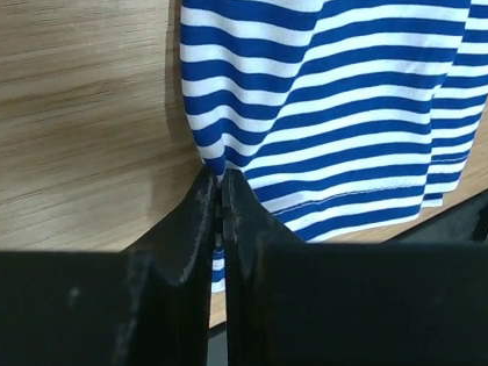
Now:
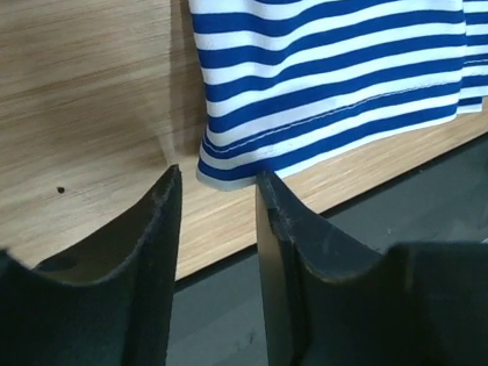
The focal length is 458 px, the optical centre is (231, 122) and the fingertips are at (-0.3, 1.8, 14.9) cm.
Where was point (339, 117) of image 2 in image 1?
[307, 211]
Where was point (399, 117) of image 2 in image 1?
[364, 214]
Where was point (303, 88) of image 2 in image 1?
[273, 184]
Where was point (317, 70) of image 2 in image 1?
[288, 170]
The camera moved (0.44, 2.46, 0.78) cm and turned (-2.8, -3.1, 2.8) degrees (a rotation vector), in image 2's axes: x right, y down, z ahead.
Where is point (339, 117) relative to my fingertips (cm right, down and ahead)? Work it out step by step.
Match in image 1: (307, 211)
Lens distortion: small
Without the rotation = (307, 211) rotated by (2.8, 3.1, -2.8) degrees = (336, 184)
Disparity in y = 184 - 117 = 67 px
Pixels from centre = 184 - 122 = 62 px
Depth = (focal length * move down - pixels from centre * move ahead) / disparity = (458 * 2.46 - 62 * 0.78) / 67 = (1126.68 - 48.36) / 67 = 1078.32 / 67 = 16.1 cm
Right of the camera = (x - centre x) * depth / focal length = (339 - 231) * 16.1 / 458 = 3.8 cm
Down from the camera = (y - centre y) * depth / focal length = (117 - 122) * 16.1 / 458 = -0.2 cm
Offset = (right, down, depth) - fingertips = (3.8, -0.2, 16.1) - (-0.3, 1.8, 14.9) = (4.1, -2.0, 1.2) cm
Would the fingertips close on that exact spot? no
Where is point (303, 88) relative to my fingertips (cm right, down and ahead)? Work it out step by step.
Match in image 1: (273, 184)
Lens distortion: small
Without the rotation = (273, 184) rotated by (2.8, 3.1, -2.8) degrees = (300, 159)
Disparity in y = 159 - 88 = 71 px
Pixels from centre = 159 - 122 = 37 px
Depth = (focal length * move down - pixels from centre * move ahead) / disparity = (458 * 2.46 - 37 * 0.78) / 71 = (1126.68 - 28.86) / 71 = 1097.82 / 71 = 15.5 cm
Right of the camera = (x - centre x) * depth / focal length = (303 - 231) * 15.5 / 458 = 2.4 cm
Down from the camera = (y - centre y) * depth / focal length = (88 - 122) * 15.5 / 458 = -1.2 cm
Offset = (right, down, depth) - fingertips = (2.4, -1.2, 15.5) - (-0.3, 1.8, 14.9) = (2.7, -3.0, 0.6) cm
Would the fingertips close on that exact spot? no
